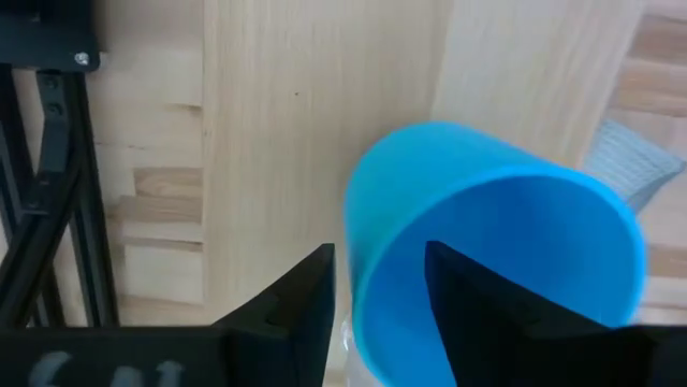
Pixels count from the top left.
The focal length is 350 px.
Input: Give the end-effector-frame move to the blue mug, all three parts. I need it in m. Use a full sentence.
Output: Relative to the jaws and in their own frame, the blue mug is 0.016 meters right, 0.027 meters up and 0.011 meters back.
